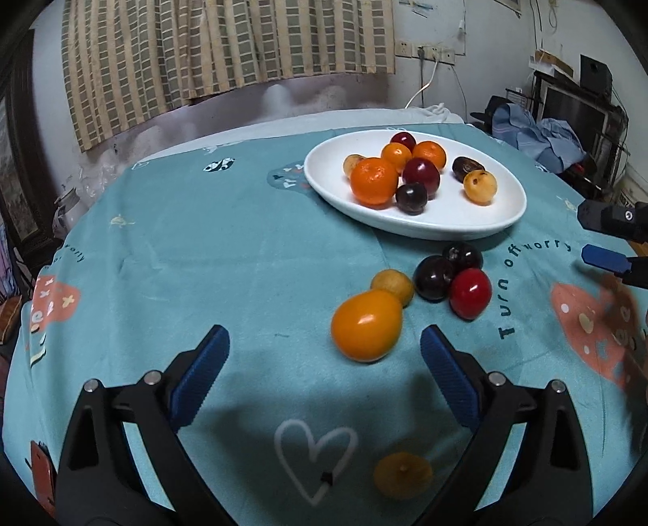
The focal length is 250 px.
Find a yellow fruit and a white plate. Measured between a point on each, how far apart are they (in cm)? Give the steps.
Yellow fruit: at (390, 280), depth ≈ 15.0 cm
White plate: at (448, 216), depth ≈ 21.9 cm
Gap across the image ≈ 9.7 cm
Depth gap = 21.9 − 15.0 = 6.9 cm
Distance = √(gap across the image² + depth gap²) = √(9.7² + 6.9²) = 11.9 cm
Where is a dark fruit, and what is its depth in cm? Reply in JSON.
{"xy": [435, 272], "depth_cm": 15.1}
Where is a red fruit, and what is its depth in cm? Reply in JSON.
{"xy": [471, 291], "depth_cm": 13.3}
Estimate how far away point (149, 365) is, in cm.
12.5
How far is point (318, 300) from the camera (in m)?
0.17
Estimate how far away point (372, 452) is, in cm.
9.4
